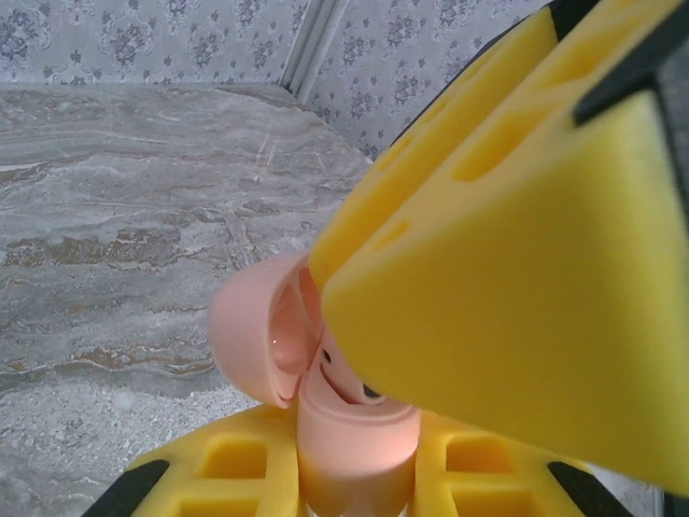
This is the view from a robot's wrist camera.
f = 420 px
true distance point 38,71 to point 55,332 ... 0.33 m.
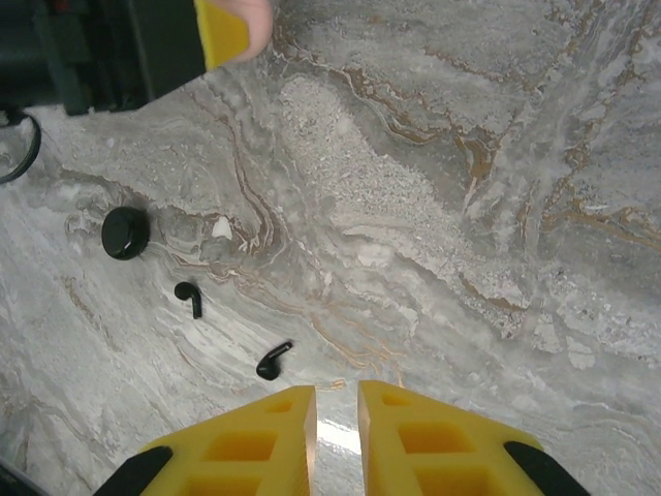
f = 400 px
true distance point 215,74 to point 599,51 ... 0.28 m.
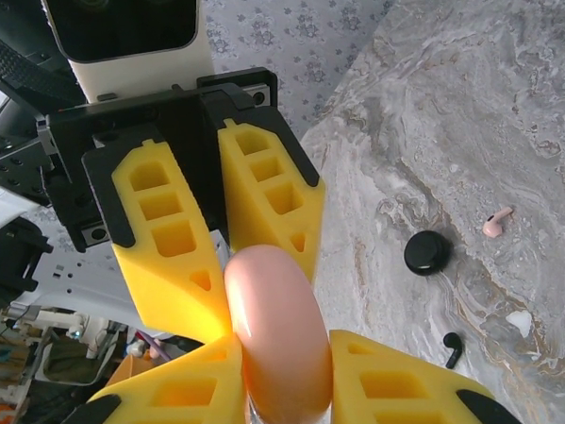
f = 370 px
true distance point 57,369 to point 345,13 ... 3.13 m.
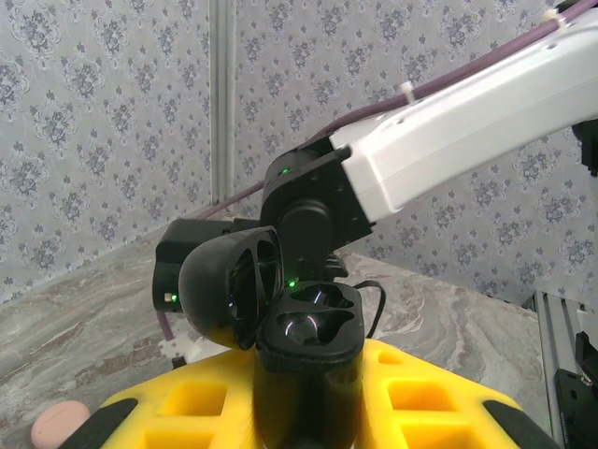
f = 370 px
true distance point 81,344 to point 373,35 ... 0.68 m.
